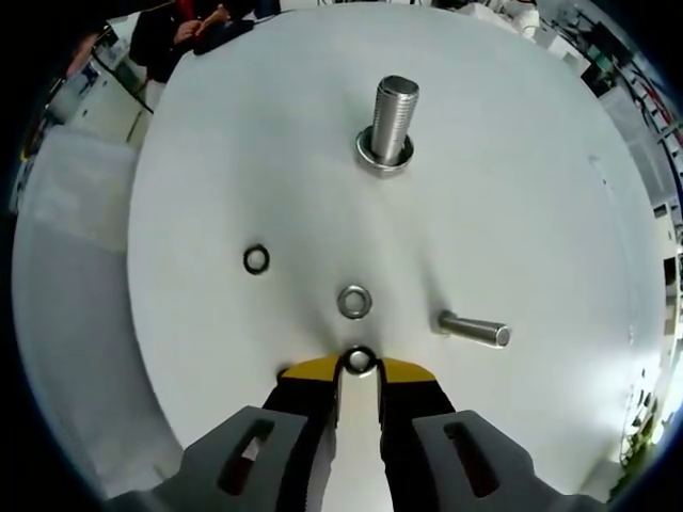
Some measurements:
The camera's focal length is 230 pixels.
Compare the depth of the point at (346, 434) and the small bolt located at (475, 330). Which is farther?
the point at (346, 434)
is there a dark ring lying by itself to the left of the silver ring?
Yes, a black one.
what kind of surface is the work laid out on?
A smooth white tabletop with rounded edges.
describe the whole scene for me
A gripper with yellow-and-black fingertips reaches in from the bottom over a table holding a few metal parts and rings. One thick threaded part stands upright with a ring around its base, and a thinner metal pin or bolt is off to the right. The background is a cluttered room, with a person partly visible at the top left.
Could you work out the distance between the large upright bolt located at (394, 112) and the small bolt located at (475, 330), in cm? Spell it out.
ten centimetres
